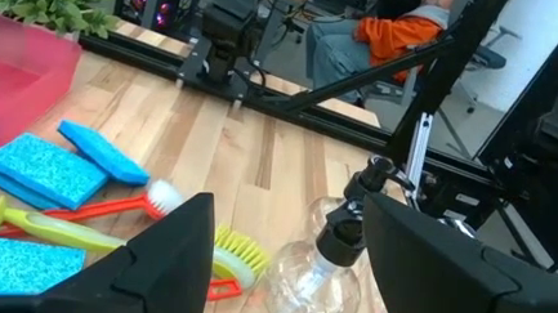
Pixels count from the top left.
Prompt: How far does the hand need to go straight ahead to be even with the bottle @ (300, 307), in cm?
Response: 14.0 centimetres ahead.

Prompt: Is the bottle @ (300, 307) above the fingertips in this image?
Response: No.

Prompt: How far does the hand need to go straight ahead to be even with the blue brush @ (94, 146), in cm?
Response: 34.6 centimetres ahead.

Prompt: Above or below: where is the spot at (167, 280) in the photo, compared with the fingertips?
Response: In the photo, the spot at (167, 280) is below the fingertips.

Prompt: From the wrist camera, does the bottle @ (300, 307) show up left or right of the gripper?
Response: I'm going with right.

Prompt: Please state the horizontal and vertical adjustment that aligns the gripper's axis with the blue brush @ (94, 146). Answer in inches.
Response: You'd move 7.6 inches left and 4.3 inches down.

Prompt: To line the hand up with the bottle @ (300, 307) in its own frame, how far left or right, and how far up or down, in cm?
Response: You'd move 2.2 centimetres right and 15.4 centimetres down.

